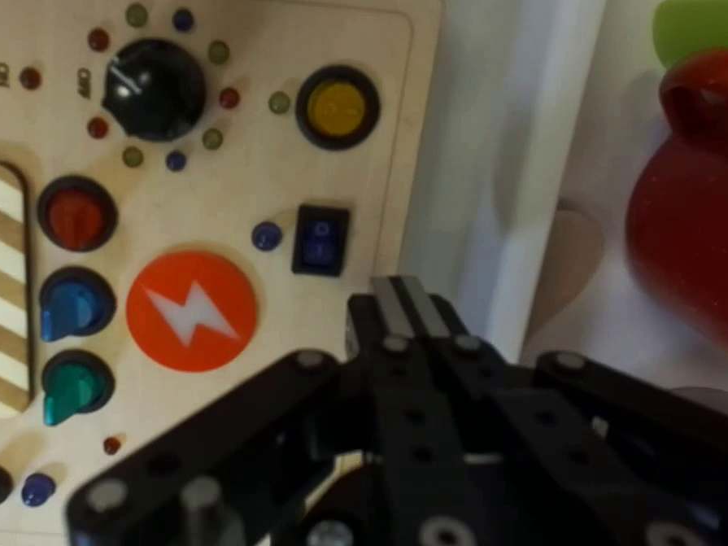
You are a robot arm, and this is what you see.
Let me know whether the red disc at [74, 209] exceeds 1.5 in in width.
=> no
